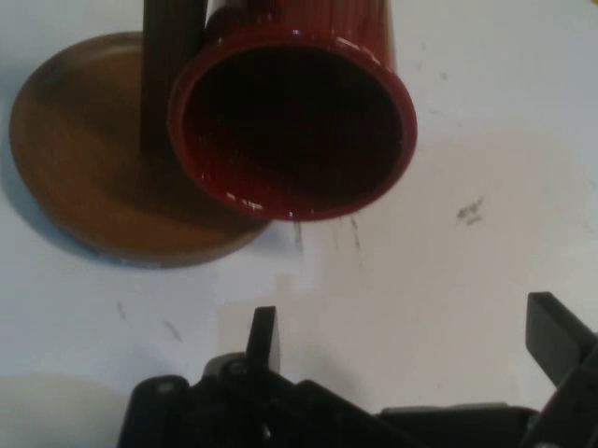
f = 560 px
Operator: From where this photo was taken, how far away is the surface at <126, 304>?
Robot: 26.2 centimetres
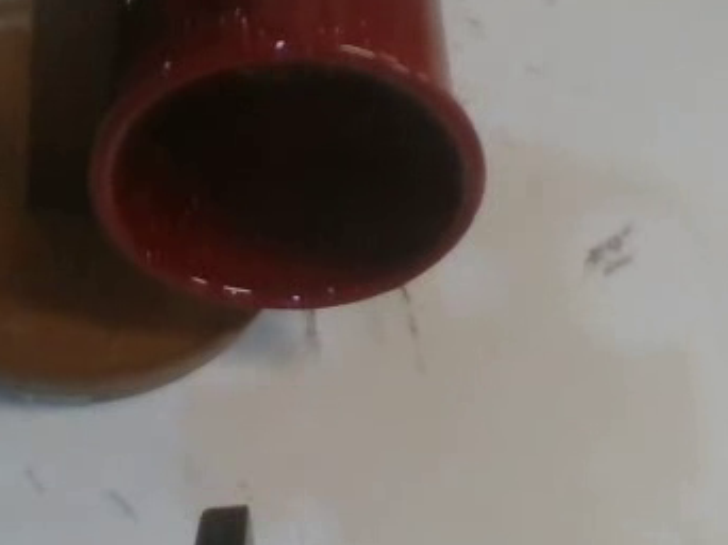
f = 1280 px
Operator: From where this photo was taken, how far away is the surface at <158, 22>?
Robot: 30.7 centimetres
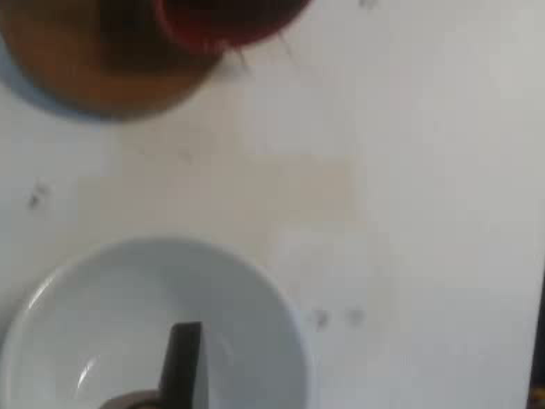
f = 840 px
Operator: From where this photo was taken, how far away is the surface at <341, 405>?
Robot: 46.9 centimetres
